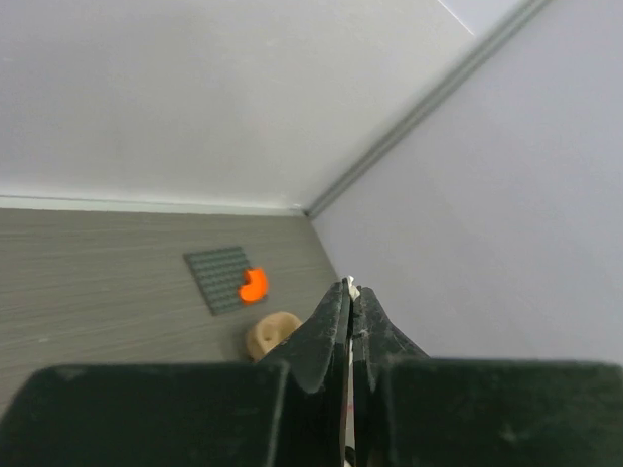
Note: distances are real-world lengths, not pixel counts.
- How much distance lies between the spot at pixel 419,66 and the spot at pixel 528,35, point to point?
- 22.2 cm
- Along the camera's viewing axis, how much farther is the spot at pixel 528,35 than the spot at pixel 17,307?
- 21.1 cm
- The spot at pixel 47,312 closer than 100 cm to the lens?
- yes
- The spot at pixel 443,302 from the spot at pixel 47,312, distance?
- 71.5 cm
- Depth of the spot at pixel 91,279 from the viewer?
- 68.9 cm
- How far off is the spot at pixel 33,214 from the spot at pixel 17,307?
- 15.7 cm
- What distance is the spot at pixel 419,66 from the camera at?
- 85.4 cm
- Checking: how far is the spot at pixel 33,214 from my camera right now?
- 69.4 cm
